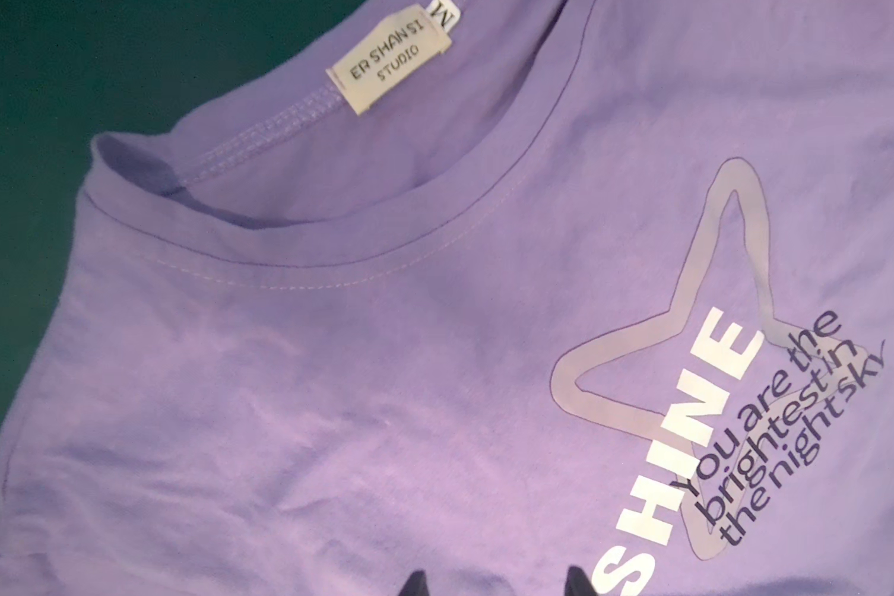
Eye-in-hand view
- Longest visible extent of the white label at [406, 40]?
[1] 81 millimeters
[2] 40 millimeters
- [2] 40 millimeters
